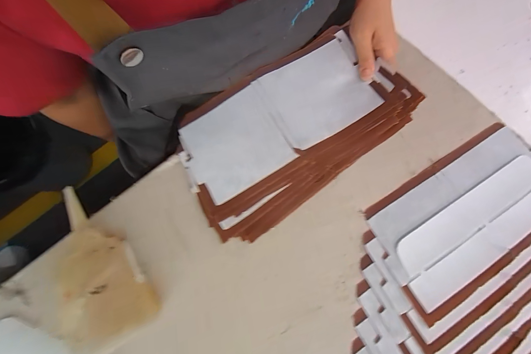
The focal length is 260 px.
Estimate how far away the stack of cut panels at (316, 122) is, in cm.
30.0
